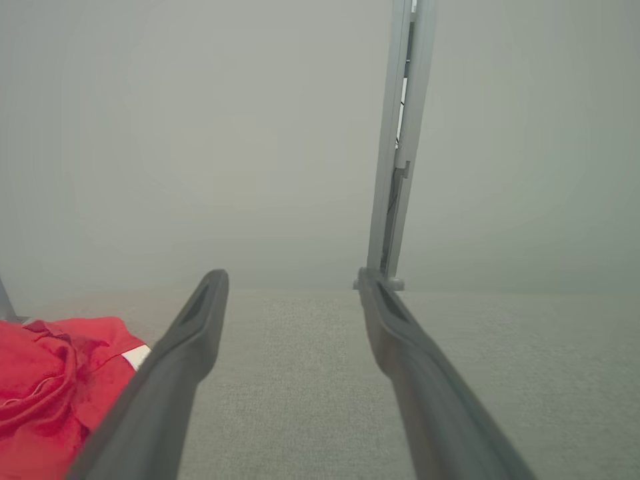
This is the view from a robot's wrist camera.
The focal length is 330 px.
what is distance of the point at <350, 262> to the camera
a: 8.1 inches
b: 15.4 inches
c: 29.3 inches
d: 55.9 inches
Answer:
c
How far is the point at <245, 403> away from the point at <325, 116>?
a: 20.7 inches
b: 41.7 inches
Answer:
a
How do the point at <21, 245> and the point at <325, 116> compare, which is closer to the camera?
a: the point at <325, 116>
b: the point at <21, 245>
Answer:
a
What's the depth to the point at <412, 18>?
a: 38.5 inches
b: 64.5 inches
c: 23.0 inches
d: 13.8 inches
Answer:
c
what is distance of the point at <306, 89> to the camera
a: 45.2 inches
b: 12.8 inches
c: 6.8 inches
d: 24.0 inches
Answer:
d
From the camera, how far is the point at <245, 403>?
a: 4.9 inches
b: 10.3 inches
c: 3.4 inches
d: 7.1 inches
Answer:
b
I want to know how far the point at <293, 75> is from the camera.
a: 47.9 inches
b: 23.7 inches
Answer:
b
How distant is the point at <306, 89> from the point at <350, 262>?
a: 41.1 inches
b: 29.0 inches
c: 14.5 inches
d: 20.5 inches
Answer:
c
